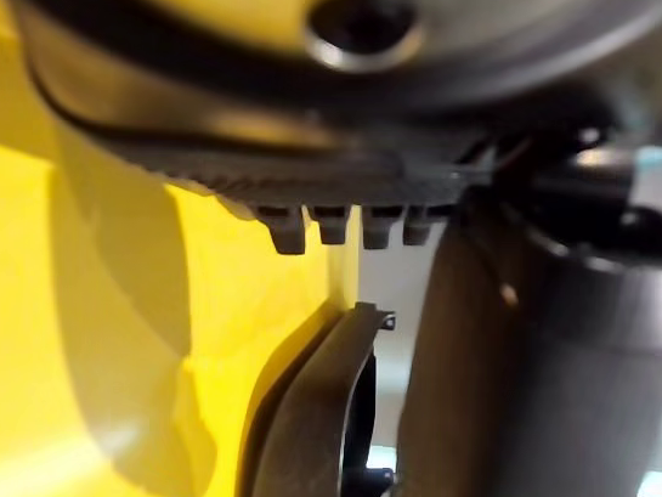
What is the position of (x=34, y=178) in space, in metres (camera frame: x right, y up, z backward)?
(-0.057, 0.013, -0.076)

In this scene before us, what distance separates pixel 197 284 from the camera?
12.3 cm

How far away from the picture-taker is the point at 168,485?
110 mm

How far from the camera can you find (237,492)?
0.147 m

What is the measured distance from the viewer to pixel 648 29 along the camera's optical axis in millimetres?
50

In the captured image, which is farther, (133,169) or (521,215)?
(133,169)

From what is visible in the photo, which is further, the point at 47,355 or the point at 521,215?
the point at 47,355

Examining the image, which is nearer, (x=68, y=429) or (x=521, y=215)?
(x=521, y=215)

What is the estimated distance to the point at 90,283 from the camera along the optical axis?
0.087 m

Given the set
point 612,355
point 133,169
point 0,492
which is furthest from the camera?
point 133,169

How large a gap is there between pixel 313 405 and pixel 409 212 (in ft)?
0.348

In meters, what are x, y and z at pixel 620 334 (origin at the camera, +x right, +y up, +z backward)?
(0.033, -0.010, -0.039)

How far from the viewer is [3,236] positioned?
0.070 meters

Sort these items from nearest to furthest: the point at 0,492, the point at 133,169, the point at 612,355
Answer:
the point at 612,355 → the point at 0,492 → the point at 133,169

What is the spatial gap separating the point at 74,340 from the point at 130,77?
6.4cm

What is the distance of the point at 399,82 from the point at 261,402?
6.33 inches

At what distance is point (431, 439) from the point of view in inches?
2.33

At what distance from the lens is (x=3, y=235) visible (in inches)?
2.76

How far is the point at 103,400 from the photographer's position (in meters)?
0.090

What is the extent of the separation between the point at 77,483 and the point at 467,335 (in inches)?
3.69

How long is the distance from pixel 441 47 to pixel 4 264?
8.1 centimetres

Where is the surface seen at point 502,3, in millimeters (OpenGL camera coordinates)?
(20, 28, -42)

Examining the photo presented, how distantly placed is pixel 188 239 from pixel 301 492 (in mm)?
109
